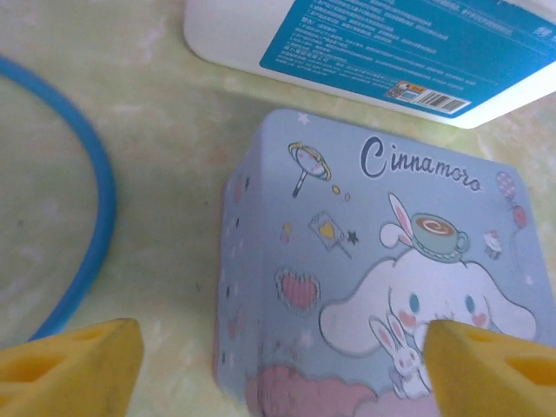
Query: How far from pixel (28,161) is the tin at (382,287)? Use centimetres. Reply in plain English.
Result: The 3D distance between the tin at (382,287) and pixel (28,161) comes to 18.2 cm.
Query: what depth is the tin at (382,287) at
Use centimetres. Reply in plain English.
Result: The scene depth at the tin at (382,287) is 14.5 cm.
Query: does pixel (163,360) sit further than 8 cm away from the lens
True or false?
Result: True.
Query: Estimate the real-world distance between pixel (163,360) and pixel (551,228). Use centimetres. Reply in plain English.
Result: Pixel (551,228) lies at a distance from pixel (163,360) of about 38.2 cm.
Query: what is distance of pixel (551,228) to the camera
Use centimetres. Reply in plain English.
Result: Along the camera's viewing axis, pixel (551,228) is 34.4 cm out.
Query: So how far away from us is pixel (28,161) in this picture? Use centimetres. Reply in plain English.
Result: The camera is separated from pixel (28,161) by 17.1 cm.
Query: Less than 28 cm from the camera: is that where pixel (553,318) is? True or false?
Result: True.
